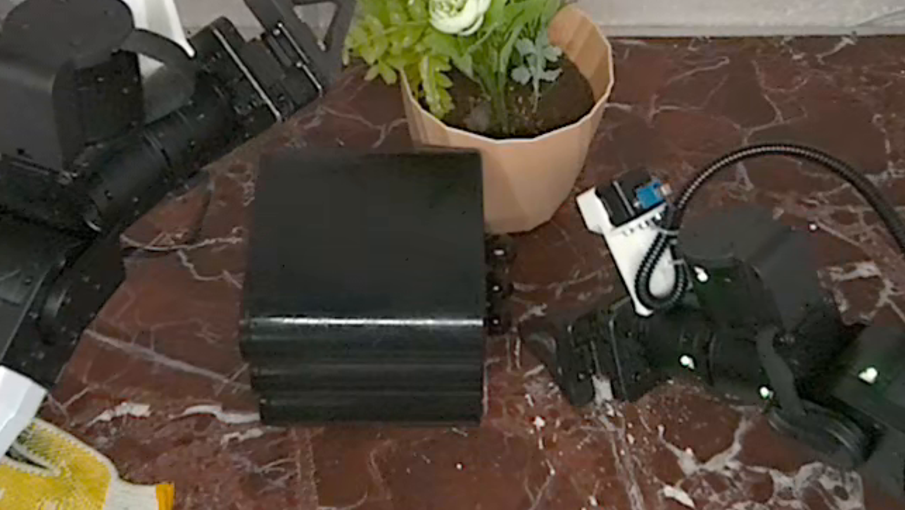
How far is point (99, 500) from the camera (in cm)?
87.5
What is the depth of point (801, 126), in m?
1.154
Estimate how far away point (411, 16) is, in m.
0.851
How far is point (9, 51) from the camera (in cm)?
44.9
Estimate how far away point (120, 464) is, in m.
0.901
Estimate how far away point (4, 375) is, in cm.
43.3
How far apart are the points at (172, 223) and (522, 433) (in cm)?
41.3
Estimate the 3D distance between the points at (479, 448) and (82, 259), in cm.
53.7
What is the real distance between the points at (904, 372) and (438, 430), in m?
0.462
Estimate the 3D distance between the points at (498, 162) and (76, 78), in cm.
50.5
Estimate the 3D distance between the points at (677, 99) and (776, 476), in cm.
43.8
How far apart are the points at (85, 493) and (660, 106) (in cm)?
70.6
